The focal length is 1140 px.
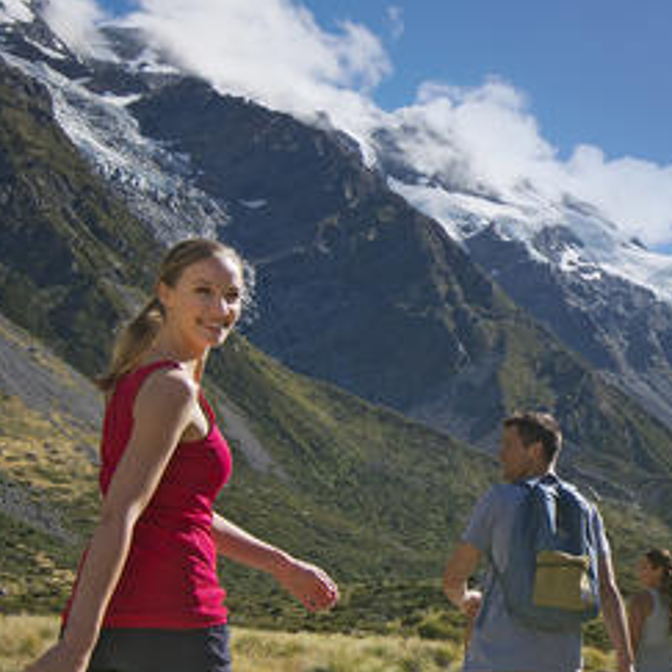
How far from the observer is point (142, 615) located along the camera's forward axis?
303 cm

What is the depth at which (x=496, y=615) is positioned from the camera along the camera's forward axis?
16.4ft

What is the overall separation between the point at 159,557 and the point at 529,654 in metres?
2.30

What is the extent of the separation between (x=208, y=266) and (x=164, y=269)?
0.14 m

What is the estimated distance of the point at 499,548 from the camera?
4.98 meters

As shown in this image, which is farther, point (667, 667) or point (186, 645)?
point (667, 667)

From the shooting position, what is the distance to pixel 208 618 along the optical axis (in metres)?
3.12

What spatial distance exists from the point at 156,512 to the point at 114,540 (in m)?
0.25

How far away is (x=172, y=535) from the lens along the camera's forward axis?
311 cm

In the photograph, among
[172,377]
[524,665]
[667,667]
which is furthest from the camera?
[667,667]

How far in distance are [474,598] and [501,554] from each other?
0.32 meters

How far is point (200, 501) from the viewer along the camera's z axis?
123 inches

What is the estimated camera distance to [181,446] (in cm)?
317

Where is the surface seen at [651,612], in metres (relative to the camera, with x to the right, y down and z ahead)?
(2.42, 2.14, 9.06)

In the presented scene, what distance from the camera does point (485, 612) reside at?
506 cm

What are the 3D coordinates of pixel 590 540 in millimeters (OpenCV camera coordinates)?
(1118, 911, 5167)

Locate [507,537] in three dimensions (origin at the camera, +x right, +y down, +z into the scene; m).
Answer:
(0.73, 0.87, 4.97)

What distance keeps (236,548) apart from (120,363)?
86cm

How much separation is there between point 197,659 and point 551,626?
2.22 meters

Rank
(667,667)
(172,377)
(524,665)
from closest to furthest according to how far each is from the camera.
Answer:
(172,377) → (524,665) → (667,667)

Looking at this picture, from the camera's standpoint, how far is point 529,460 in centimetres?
510

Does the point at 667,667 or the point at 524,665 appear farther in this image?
the point at 667,667
